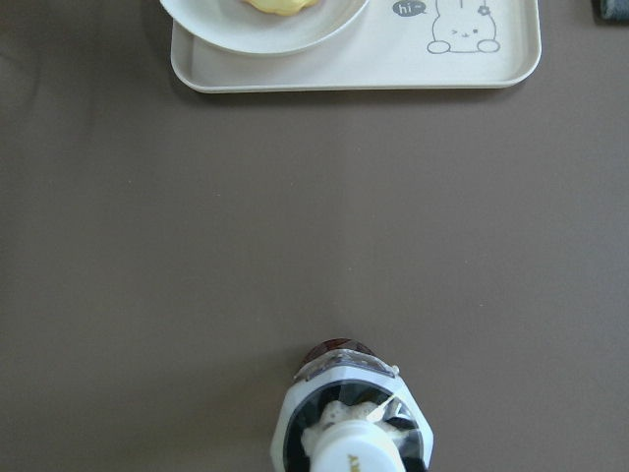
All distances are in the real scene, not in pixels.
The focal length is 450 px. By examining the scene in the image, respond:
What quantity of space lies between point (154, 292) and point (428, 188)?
237 mm

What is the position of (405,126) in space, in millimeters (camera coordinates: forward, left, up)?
(379, -75, 90)

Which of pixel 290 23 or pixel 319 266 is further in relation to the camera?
pixel 290 23

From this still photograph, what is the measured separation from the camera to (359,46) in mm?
392

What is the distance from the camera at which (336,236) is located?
36.6 cm

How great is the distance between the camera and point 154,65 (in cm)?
40.2

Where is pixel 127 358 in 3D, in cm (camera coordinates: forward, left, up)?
(35.8, 14.8, -9.8)

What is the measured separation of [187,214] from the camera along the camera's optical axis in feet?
1.233

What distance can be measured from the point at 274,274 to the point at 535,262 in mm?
204

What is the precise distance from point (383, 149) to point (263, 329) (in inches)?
6.90

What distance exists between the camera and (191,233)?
14.68 inches

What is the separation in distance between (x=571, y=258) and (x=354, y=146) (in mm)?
192

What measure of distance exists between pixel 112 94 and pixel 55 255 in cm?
14.6

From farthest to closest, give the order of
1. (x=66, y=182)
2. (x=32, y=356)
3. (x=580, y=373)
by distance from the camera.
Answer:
(x=66, y=182) → (x=32, y=356) → (x=580, y=373)

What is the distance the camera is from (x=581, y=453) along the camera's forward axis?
32.7 cm

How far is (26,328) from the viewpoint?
1.202 ft

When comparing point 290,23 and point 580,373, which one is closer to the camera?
point 580,373

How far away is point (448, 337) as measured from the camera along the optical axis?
0.347m

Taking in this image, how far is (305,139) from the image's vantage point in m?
0.382

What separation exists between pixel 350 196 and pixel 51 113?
0.273 m

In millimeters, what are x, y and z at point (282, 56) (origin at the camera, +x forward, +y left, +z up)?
(392, 29, 154)

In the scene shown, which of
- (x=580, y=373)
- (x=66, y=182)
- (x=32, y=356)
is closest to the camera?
(x=580, y=373)
